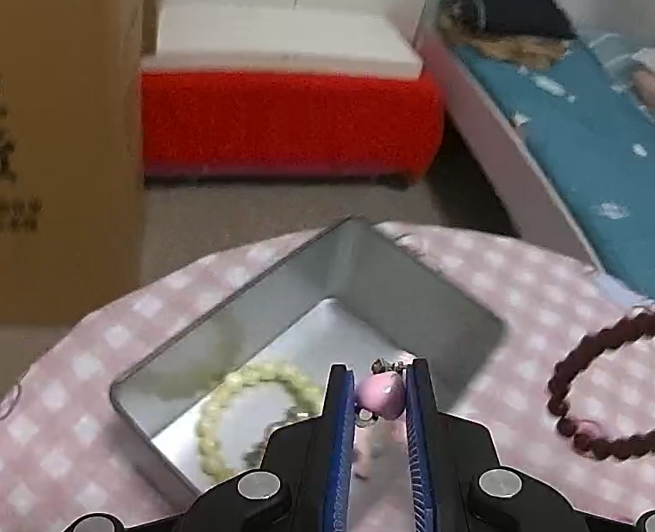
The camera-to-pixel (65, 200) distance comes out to 82 centimetres.
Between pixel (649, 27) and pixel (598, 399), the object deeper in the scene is pixel (649, 27).
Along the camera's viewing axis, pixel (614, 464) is 26 centimetres out.
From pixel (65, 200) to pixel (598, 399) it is 83 centimetres.
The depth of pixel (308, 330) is 29 centimetres.
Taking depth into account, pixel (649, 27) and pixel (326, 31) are 126 centimetres apart.
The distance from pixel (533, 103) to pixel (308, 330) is 108 centimetres.
